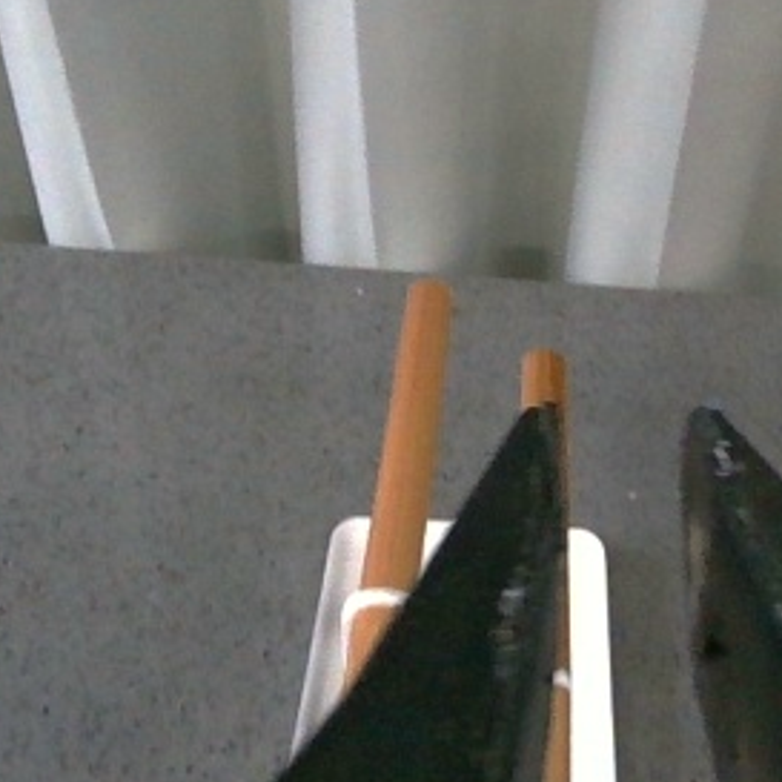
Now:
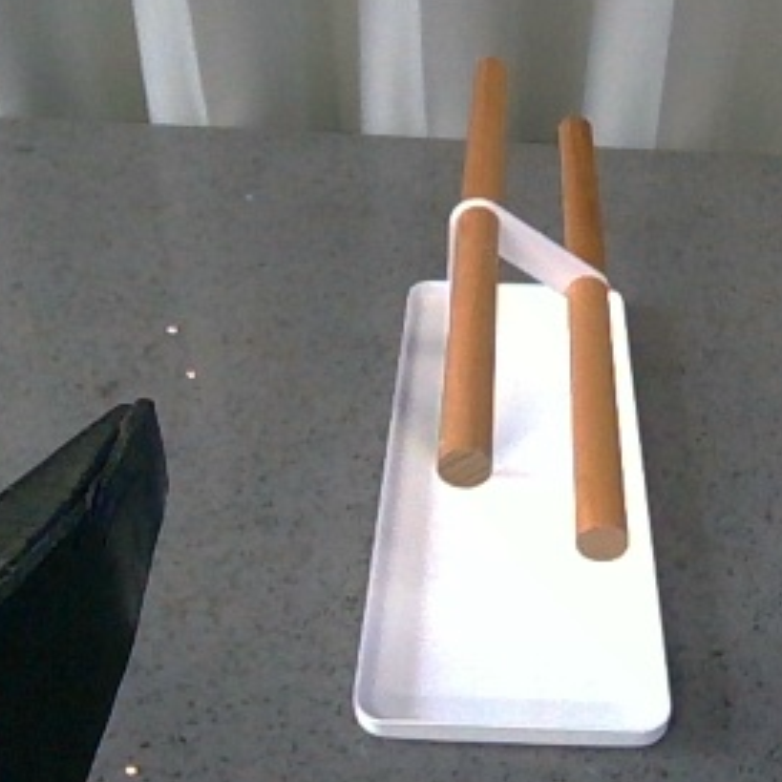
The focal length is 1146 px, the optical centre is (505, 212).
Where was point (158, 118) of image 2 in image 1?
[54, 239]
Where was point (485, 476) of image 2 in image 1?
out of view
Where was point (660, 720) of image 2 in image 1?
out of view
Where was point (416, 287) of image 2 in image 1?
[343, 526]
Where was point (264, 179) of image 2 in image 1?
[173, 333]
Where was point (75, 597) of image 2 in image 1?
on the gripper
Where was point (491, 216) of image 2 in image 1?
hidden
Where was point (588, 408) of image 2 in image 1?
out of view
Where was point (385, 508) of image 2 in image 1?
out of view
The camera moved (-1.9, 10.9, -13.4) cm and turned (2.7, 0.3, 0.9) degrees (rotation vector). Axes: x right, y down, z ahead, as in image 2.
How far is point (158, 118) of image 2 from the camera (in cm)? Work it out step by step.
Match in image 1: (54, 239)
Lens distortion: small
Corrected for the turn = (54, 239) rotated by (-2.7, -0.3, -0.9) degrees = (47, 300)
Shift in y = 300 − 118 = 182 px
Pixels from centre = 300 − 212 = 88 px
Depth = (focal length × move down − pixels from centre × move ahead) / shift = (1146 × 10.9 − 88 × (-13.4)) / 182 = (12491.4 − (-1179.2)) / 182 = 13670.6 / 182 = 75.1 cm
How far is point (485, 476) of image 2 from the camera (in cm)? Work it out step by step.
Match in image 1: out of view, so can't triangulate
Depth by eye ≈ 30.4 cm
